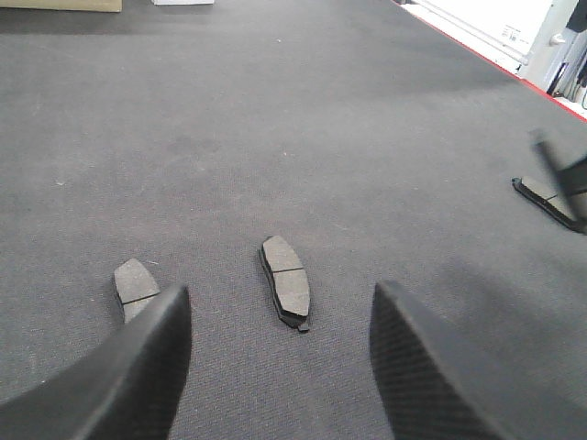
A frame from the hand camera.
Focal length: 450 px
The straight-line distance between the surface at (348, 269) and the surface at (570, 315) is 23 cm.
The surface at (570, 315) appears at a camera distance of 47 cm.
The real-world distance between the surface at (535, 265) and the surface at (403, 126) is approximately 30 cm.
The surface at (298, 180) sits 57 cm from the camera.
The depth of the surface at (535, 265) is 52 cm.
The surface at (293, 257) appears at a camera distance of 45 cm.
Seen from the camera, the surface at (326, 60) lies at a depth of 89 cm.
